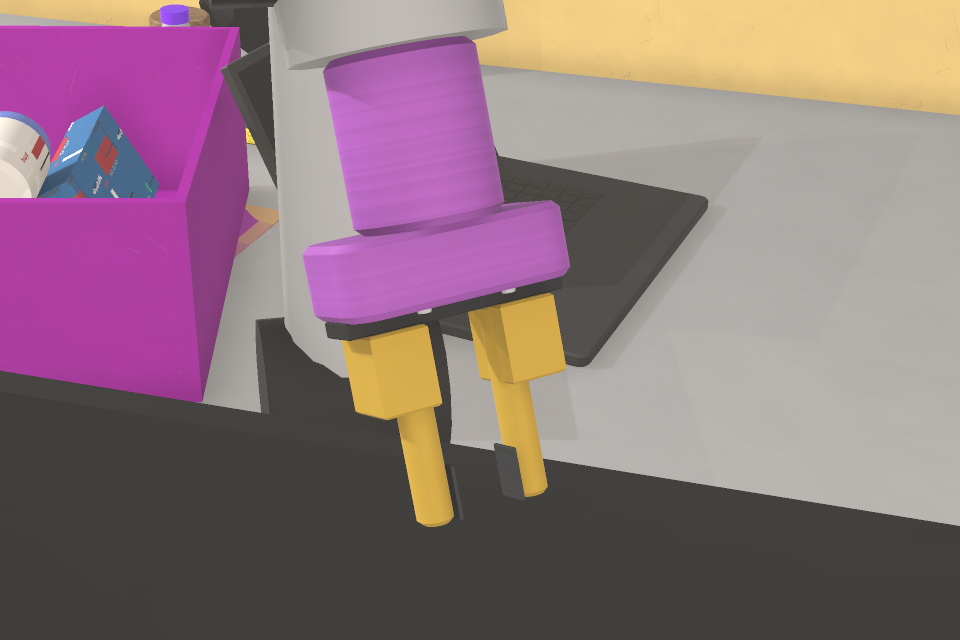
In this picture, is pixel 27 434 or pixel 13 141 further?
pixel 13 141

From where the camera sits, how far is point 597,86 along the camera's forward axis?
69.41 inches

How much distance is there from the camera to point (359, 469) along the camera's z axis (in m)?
0.786

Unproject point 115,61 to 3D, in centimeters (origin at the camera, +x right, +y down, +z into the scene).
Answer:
(-35.0, -24.8, 139.5)

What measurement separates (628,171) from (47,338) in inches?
26.75

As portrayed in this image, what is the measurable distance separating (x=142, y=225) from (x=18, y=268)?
0.099 m

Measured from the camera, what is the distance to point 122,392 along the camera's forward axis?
825mm

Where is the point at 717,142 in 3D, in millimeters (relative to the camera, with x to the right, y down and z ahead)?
(264, -197, 1616)

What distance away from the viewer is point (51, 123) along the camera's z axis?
4.668 ft

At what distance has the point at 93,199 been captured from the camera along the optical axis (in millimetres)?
1046

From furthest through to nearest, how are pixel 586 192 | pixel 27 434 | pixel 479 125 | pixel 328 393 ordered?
pixel 586 192
pixel 328 393
pixel 27 434
pixel 479 125

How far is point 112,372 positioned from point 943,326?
0.700 meters

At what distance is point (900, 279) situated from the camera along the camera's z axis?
133.7cm

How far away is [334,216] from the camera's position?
0.844m

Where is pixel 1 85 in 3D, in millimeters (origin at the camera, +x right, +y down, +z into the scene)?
(-461, -226, 1402)

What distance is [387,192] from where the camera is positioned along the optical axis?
501mm

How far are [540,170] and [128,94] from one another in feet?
1.379

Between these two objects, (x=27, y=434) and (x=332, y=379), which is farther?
(x=332, y=379)

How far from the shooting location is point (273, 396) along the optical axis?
88.5 centimetres

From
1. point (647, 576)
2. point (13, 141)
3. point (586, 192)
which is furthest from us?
point (586, 192)

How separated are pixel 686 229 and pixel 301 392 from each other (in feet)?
1.994

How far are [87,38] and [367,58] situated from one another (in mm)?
966

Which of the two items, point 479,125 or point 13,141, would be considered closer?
point 479,125
